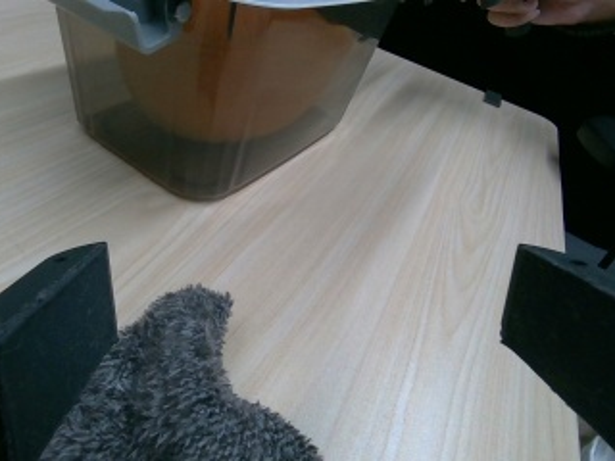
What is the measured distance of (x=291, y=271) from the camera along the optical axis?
23.3 cm

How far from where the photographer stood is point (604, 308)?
0.239 ft

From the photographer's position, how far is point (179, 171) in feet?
0.784

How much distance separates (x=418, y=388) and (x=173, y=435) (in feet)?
0.416

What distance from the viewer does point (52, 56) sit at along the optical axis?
1.096ft

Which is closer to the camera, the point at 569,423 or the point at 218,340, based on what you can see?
the point at 218,340

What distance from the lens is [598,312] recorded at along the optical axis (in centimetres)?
7.4

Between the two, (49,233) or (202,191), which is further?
(202,191)

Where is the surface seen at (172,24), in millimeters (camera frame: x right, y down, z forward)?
(-56, -86, 168)

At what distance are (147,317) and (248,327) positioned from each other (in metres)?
0.052

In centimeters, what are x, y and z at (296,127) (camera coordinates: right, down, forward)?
(-0.8, -7.2, 29.2)

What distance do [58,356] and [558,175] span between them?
18.42 inches

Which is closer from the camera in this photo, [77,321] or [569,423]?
[77,321]

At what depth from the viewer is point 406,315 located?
23.4 cm

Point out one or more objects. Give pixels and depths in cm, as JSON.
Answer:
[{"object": "grey cloth", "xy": [172, 404], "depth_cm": 12.0}]

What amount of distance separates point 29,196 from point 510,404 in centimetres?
27.2

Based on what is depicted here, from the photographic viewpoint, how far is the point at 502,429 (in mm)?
200

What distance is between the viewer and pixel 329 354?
0.201 meters
